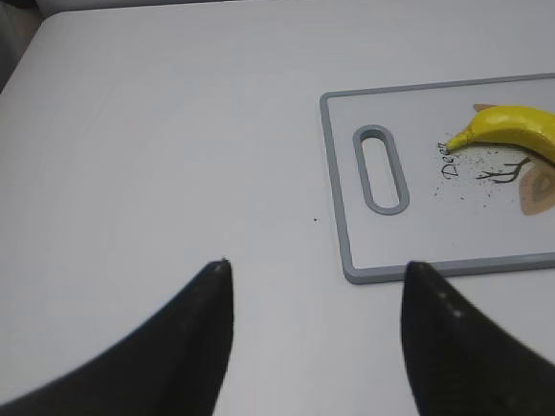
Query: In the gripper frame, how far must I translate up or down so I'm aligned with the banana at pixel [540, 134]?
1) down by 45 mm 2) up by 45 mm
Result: 1)
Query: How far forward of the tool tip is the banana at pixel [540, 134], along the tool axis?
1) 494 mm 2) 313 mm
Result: 2)
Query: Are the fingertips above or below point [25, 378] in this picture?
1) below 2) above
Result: 2)
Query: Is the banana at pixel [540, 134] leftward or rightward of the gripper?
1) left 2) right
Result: 2)
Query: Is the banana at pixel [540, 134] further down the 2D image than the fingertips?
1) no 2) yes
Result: 1)
